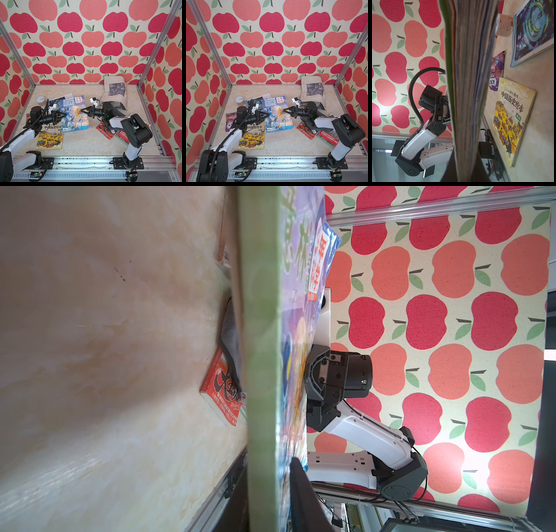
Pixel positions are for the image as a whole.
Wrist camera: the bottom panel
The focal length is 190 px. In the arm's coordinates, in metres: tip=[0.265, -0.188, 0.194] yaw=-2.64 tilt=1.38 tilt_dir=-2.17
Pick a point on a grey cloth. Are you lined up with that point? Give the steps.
Grey cloth: pixel (229, 335)
Going straight down, the gripper lands at: (275, 465)
Gap right in the image ≈ 0.274 m, ignoring height (the point only appears left of the landing spot because of the viewpoint)
Gap up in the image ≈ 0.087 m
Image right, in the arm's axes = (cos(yaw), sin(yaw)) = (cos(-2.64), sin(-2.64)) = (-0.877, -0.481)
Image up, in the arm's axes = (-sin(yaw), cos(yaw)) = (0.481, -0.877)
Move = gap right * image right + gap up * image up = 0.274 * (-0.877, -0.481) + 0.087 * (0.481, -0.877) = (-0.198, -0.208) m
New position = tip + move = (0.265, -0.188) + (-0.198, -0.208) = (0.067, -0.396) m
Length of the move = sqrt((-0.198)^2 + (-0.208)^2) = 0.287 m
Lined up (within 0.02 m)? 0.287 >= 0.02, so no
